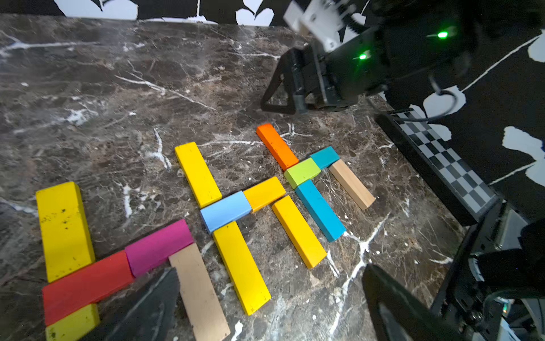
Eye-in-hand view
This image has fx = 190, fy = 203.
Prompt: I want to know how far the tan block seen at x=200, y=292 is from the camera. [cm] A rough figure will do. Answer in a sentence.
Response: The tan block seen at x=200, y=292 sits 19 cm from the camera.

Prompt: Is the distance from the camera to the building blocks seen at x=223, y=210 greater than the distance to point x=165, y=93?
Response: Nope

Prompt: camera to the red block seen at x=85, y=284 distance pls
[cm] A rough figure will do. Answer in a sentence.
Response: Looking through the camera, the red block seen at x=85, y=284 is about 17 cm away.

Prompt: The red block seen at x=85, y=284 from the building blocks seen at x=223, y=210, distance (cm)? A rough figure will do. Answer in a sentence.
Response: The distance separating the red block seen at x=85, y=284 and the building blocks seen at x=223, y=210 is roughly 14 cm.

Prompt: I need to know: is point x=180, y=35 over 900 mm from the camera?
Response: Nope

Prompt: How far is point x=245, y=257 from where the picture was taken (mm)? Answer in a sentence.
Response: Point x=245, y=257 sits 224 mm from the camera.

